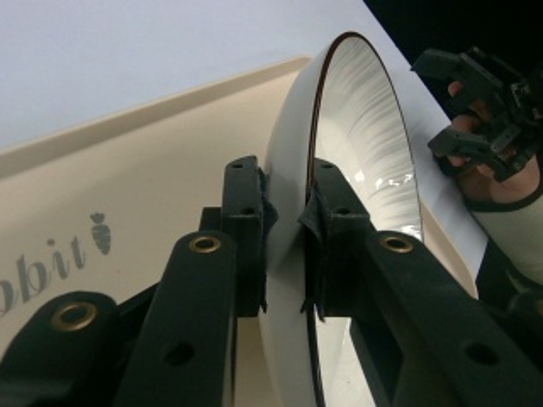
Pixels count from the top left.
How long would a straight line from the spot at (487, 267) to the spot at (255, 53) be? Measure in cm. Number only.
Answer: 33.8
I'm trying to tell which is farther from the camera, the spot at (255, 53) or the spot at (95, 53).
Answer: spot at (255, 53)
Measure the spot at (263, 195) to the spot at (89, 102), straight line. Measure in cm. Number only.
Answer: 14.0
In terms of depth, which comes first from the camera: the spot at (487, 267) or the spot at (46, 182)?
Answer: spot at (46, 182)
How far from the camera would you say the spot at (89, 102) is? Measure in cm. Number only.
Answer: 19.0
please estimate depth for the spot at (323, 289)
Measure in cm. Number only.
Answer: 8.5
